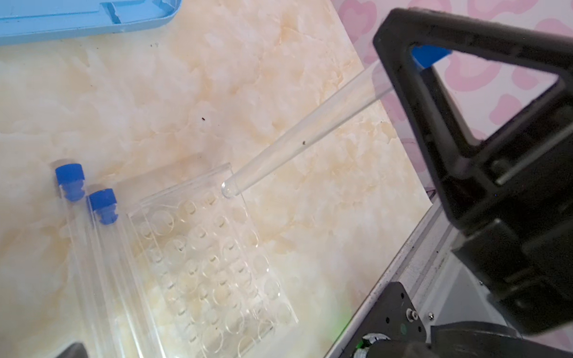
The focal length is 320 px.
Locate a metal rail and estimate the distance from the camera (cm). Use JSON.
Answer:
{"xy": [391, 271], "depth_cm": 39.5}

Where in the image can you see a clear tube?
(303, 135)

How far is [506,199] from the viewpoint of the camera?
0.375 ft

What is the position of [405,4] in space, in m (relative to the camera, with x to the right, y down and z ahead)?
(0.163, -0.231, 0.483)

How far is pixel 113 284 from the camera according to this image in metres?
0.196

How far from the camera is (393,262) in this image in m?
0.403

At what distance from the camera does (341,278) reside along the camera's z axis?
336 mm

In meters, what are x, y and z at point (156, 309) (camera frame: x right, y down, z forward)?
(-0.090, 0.083, 0.210)

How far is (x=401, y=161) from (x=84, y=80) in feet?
1.333

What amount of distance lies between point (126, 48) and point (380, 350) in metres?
0.323

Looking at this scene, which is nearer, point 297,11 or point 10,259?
point 10,259

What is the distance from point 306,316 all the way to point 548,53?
0.249 m

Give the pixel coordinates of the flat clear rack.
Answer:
(217, 285)

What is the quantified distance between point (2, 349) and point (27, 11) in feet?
0.657

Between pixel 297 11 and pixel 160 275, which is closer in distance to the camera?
pixel 160 275

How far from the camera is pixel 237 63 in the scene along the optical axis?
12.67 inches

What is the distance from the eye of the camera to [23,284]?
16.5cm

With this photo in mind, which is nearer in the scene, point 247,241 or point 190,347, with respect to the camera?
point 190,347

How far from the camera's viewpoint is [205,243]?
246 mm

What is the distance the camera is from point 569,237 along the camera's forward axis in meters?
0.095
